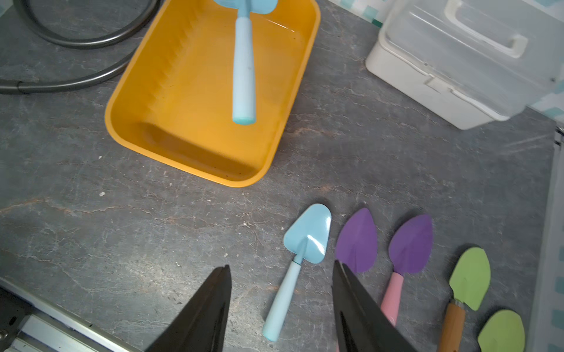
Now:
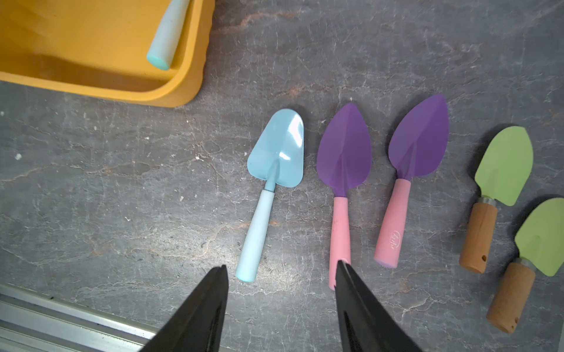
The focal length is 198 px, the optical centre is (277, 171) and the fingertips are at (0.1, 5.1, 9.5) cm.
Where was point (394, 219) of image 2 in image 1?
[390, 306]
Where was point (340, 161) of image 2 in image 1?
[353, 250]
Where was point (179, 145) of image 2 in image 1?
[233, 211]
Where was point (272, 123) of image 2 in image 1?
[308, 212]
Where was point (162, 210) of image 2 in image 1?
[208, 262]
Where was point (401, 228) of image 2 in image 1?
[395, 315]
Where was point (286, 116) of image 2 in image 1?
[320, 209]
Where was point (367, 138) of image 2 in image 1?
[375, 236]
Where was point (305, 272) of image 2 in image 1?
[314, 339]
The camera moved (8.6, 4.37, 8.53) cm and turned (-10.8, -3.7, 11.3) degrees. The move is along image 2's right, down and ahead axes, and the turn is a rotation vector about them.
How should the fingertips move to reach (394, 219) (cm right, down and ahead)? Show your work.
Match in image 1: (390, 306)
Lens distortion: small
Corrected for the turn = (390, 306) rotated by (10.8, 3.7, -11.3) degrees = (416, 238)
Disparity in x = 416 - 394 = 22 px
Pixels from centre = 416 - 277 = 139 px
Depth = (focal length · move right - pixels from centre · move ahead) / disparity = (198 · 8.6 - 139 · 8.53) / 22 = (1702.8 - 1185.67) / 22 = 517.13 / 22 = 23.5 cm
Right of the camera ≈ 13.9 cm
Down from the camera ≈ 5.4 cm
Offset = (right, down, depth) - fingertips = (13.9, 5.4, 23.5) - (0.1, 5.1, 9.5) = (13.8, 0.3, 14.0) cm
Would closing now pinch that exact spot? no
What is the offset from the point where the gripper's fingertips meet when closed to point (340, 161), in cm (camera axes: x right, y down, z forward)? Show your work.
Match in image 1: (353, 250)
Lens distortion: small
Corrected for the turn = (353, 250) rotated by (10.8, 3.7, -11.3) degrees = (374, 194)
Disparity in x = 374 - 340 = 34 px
Pixels from centre = 374 - 277 = 97 px
Depth = (focal length · move right - pixels from centre · move ahead) / disparity = (198 · 8.6 - 97 · 8.53) / 34 = (1702.8 - 827.41) / 34 = 875.39 / 34 = 25.7 cm
Right of the camera = (x - centre x) · depth / focal length = (340 - 277) · 25.7 / 198 = 8.2 cm
Down from the camera = (y - centre y) · depth / focal length = (161 - 171) · 25.7 / 198 = -1.3 cm
Offset = (right, down, depth) - fingertips = (8.2, -1.3, 25.7) - (0.1, 5.1, 9.5) = (8.1, -6.4, 16.2) cm
Would closing now pinch that exact spot? no
